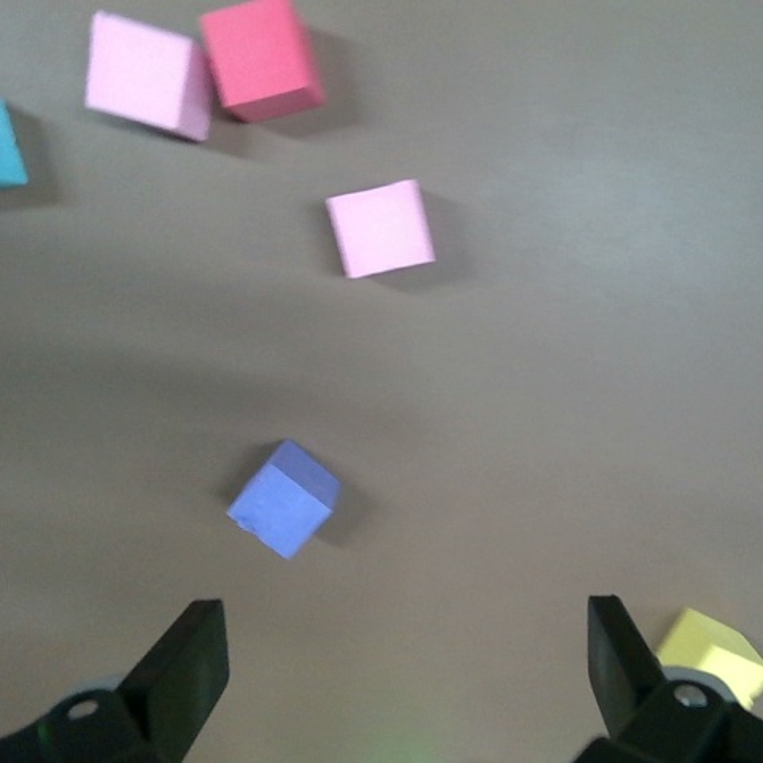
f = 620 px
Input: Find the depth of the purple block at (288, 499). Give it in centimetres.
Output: 49 cm
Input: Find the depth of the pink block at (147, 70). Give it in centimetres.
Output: 41 cm
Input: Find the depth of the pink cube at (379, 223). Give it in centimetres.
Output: 44 cm
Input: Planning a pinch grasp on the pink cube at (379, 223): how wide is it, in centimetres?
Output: 6 cm
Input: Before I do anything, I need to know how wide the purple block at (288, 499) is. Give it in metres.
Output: 0.06 m
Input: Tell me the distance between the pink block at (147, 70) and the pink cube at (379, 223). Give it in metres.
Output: 0.19 m
